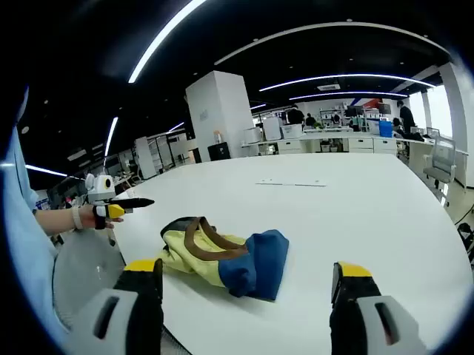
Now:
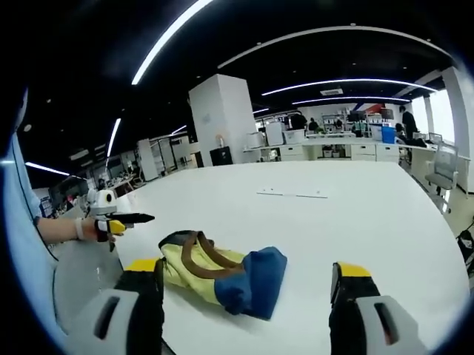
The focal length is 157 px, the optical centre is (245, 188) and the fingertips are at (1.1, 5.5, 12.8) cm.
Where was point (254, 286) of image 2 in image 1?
[258, 266]
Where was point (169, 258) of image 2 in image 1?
[172, 244]
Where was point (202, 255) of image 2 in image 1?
[205, 240]
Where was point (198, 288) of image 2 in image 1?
[202, 271]
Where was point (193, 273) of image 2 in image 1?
[196, 256]
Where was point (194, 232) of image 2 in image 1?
[196, 218]
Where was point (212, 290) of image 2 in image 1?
[216, 272]
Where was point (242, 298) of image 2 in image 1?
[246, 278]
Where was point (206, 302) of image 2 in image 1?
[210, 285]
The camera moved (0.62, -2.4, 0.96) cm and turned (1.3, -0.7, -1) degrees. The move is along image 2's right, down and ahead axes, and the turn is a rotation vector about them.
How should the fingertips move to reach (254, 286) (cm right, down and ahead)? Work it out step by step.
Same point in image 1: (258, 266)
Lens distortion: too large to triangulate
Estimated depth ≈ 21.0 cm
Right of the camera ≈ 1.4 cm
Down from the camera ≈ 15.3 cm
From the fingertips = (right, down, depth) - fingertips = (1.4, 15.3, 21.0) - (1.1, 5.5, 12.8) = (0.3, 9.8, 8.2) cm
Would the fingertips close on that exact spot? no
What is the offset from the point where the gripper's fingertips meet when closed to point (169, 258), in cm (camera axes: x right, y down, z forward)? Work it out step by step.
Same point in image 1: (172, 244)
Lens distortion: too large to triangulate
Estimated depth ≈ 25.7 cm
Right of the camera ≈ -14.7 cm
Down from the camera ≈ 13.6 cm
From the fingertips = (right, down, depth) - fingertips = (-14.7, 13.6, 25.7) - (1.1, 5.5, 12.8) = (-15.8, 8.1, 12.9) cm
Would the fingertips close on that exact spot? no
